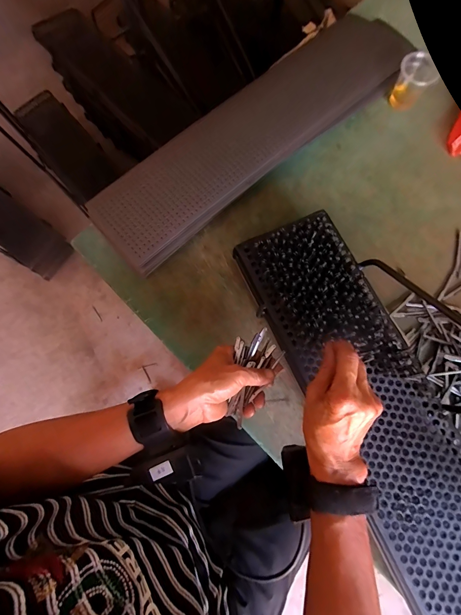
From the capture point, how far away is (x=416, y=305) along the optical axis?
0.461 m

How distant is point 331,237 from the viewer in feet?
1.348

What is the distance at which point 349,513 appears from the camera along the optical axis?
26.8cm

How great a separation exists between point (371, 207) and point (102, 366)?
35.31 inches

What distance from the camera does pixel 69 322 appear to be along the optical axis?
103.2cm

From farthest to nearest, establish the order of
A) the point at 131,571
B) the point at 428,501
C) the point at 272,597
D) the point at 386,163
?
the point at 386,163 > the point at 272,597 > the point at 428,501 > the point at 131,571

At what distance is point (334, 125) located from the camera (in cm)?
53.8

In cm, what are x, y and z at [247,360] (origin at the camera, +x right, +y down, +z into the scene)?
(2.0, 6.3, 35.7)

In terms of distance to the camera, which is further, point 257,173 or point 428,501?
point 257,173

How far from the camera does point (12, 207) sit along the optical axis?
0.980 meters

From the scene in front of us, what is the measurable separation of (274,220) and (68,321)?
33.02 inches

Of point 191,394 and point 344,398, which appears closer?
point 344,398

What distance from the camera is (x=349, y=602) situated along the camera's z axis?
0.244 meters

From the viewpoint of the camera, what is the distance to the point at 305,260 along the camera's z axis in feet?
1.308

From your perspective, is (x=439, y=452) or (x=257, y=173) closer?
(x=439, y=452)

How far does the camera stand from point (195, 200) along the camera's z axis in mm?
468

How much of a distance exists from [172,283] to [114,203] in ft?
0.495

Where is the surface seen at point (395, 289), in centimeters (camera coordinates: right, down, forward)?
(25.5, -2.7, 46.6)

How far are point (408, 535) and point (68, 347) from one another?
3.326 ft

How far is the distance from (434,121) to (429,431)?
1.756ft

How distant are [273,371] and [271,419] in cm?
10.5

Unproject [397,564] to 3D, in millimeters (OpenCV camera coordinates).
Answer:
(181, 280, 328)

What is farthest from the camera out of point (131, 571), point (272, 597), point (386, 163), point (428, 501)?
point (386, 163)
